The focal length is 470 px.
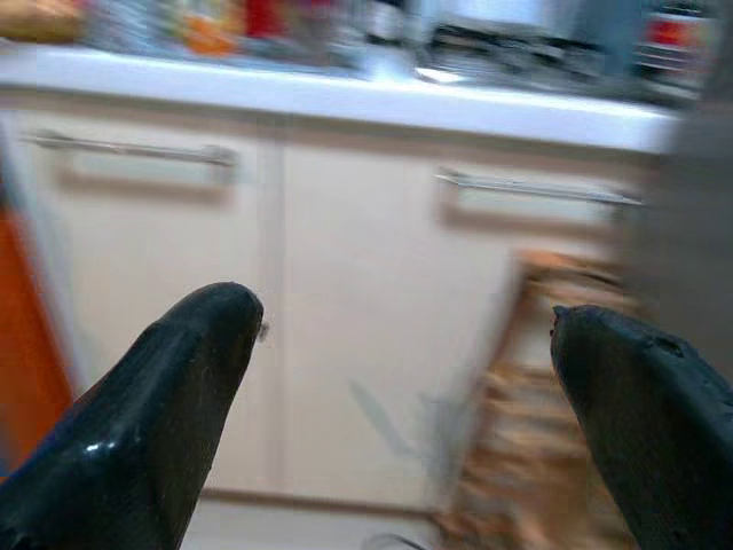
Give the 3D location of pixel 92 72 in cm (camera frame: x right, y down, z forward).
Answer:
(-27.9, -20.0, 46.6)

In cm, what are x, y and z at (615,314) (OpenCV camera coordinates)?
(4.7, 0.9, 8.7)

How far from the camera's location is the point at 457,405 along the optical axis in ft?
2.210

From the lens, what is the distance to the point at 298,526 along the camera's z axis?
0.851 metres

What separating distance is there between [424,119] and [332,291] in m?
0.238

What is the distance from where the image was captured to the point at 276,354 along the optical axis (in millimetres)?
644

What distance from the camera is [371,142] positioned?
49.4 centimetres

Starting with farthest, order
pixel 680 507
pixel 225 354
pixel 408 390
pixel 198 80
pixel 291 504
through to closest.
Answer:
pixel 291 504, pixel 408 390, pixel 198 80, pixel 225 354, pixel 680 507

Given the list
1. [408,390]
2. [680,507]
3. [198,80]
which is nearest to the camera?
[680,507]

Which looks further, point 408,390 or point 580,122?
point 408,390

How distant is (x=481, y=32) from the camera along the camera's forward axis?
847 millimetres

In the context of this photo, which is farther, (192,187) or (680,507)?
(192,187)

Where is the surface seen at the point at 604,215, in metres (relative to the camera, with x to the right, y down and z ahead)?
(0.264, -0.059, 0.512)

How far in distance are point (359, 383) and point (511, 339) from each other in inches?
8.77

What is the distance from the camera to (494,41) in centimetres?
84.6

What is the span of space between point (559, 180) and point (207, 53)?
397 millimetres

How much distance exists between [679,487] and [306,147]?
0.480 meters

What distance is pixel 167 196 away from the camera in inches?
21.13

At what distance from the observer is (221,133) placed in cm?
49.9

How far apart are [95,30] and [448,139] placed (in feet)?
1.250

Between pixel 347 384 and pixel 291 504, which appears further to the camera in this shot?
pixel 291 504

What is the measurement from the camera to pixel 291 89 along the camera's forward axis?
466mm
